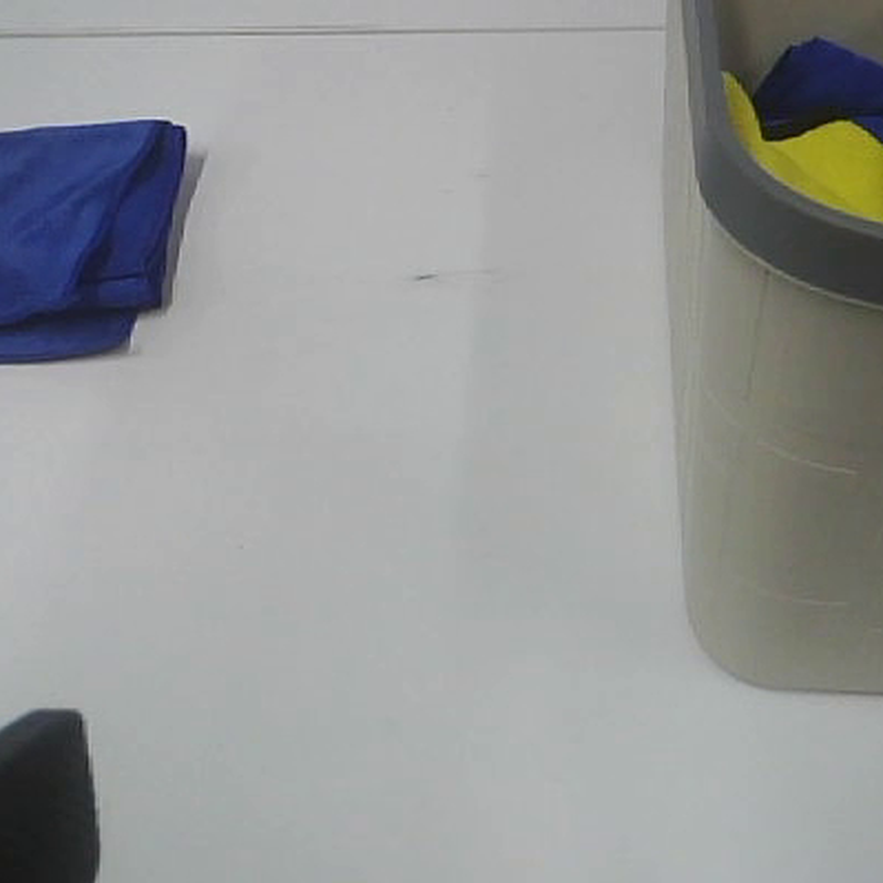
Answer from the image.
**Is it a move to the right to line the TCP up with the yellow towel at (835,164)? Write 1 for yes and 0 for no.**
1

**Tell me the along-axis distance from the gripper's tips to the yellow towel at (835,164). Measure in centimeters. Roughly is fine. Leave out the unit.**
37

